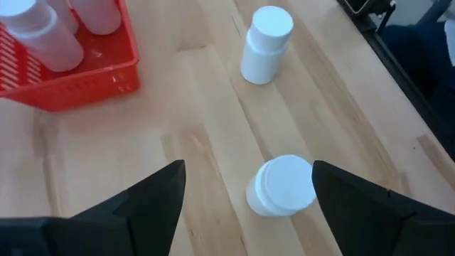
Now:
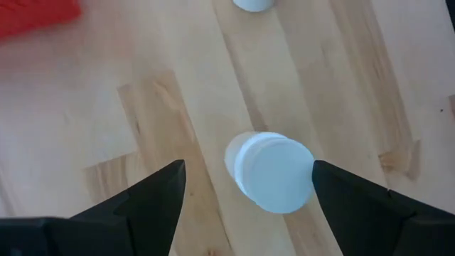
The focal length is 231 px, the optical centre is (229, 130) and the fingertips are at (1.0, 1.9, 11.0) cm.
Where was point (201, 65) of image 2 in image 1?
[223, 120]
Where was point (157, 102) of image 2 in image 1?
[190, 146]
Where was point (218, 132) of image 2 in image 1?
[238, 168]
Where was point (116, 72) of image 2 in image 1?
[160, 126]
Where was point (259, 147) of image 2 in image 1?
[269, 165]
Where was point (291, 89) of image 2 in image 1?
[293, 136]
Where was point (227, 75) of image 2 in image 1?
[243, 126]
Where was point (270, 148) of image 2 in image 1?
[278, 163]
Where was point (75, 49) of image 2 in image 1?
[133, 112]
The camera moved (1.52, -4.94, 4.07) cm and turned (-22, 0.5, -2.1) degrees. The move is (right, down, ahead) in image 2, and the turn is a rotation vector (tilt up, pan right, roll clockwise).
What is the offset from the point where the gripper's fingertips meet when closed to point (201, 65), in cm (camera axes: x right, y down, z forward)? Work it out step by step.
Same point in image 1: (223, 120)
Lens distortion: small
Without the rotation = (223, 120) rotated by (22, -0.5, 2.1) degrees = (222, 25)
Disparity in y = 25 - 65 = -40 px
Pixels from centre = 25 - 130 = -105 px
Depth = (focal length * move down - pixels from centre * move ahead) / disparity = (231 * (-4.94) - (-105) * 4.07) / (-40) = (-1141.14 - (-427.35)) / (-40) = -713.79 / (-40) = 17.8 cm
Right of the camera = (x - centre x) * depth / focal length = (201 - 229) * 17.8 / 231 = -2.2 cm
Down from the camera = (y - centre y) * depth / focal length = (65 - 130) * 17.8 / 231 = -5.0 cm
From the fingertips = (right, down, depth) - fingertips = (-2.2, -5.0, 17.8) - (1.0, 1.9, 11.0) = (-3.2, -6.9, 6.8) cm
Would closing now pinch that exact spot? no
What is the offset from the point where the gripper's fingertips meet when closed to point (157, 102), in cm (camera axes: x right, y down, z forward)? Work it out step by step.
Same point in image 1: (190, 146)
Lens distortion: small
Without the rotation = (190, 146) rotated by (22, -0.5, 2.1) degrees = (187, 53)
Disparity in y = 53 - 102 = -49 px
Pixels from centre = 53 - 130 = -77 px
Depth = (focal length * move down - pixels from centre * move ahead) / disparity = (231 * (-4.94) - (-77) * 4.07) / (-49) = (-1141.14 - (-313.39)) / (-49) = -827.75 / (-49) = 16.9 cm
Right of the camera = (x - centre x) * depth / focal length = (157 - 229) * 16.9 / 231 = -5.3 cm
Down from the camera = (y - centre y) * depth / focal length = (102 - 130) * 16.9 / 231 = -2.0 cm
From the fingertips = (right, down, depth) - fingertips = (-5.3, -2.0, 16.9) - (1.0, 1.9, 11.0) = (-6.3, -3.9, 5.9) cm
Would closing now pinch that exact spot? no
